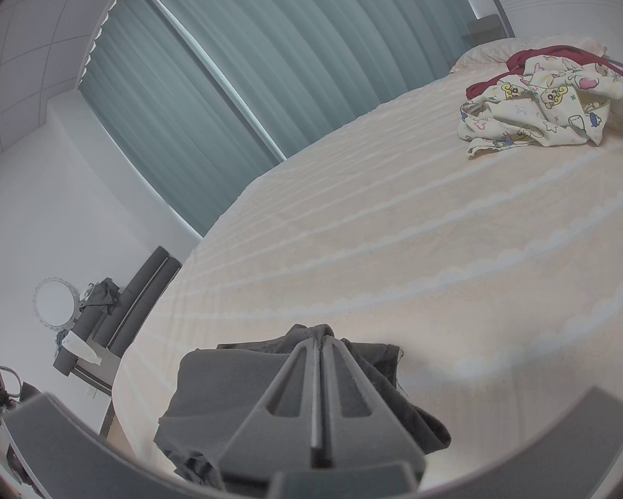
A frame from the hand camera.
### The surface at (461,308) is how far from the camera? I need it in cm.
Close to 13.1 centimeters.

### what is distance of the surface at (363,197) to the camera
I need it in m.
Looks like 0.334 meters.

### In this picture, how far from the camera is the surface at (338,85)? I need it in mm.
About 1066 millimeters from the camera.

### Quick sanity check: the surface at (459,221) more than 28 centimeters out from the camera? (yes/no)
no

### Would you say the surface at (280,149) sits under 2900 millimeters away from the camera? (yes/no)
yes

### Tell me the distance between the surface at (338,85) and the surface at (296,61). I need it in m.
About 0.335 meters.

